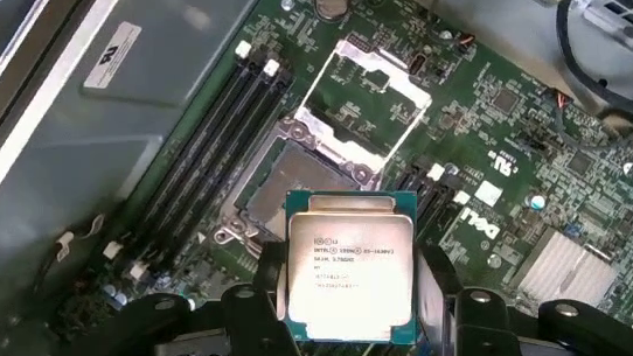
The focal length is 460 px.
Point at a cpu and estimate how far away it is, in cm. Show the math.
Location: (350, 271)
Opposite edges: (347, 341), (348, 192)
Apparent span = √((348 - 347)² + (341 - 192)²) = 149 px
Actual span ≈ 5.0 cm
Depth = focal length × actual span / apparent span = 460 × 5.0 / 149 = 15.4 cm
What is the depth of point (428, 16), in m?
0.284
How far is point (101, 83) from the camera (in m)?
0.186
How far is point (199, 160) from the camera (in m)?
0.288
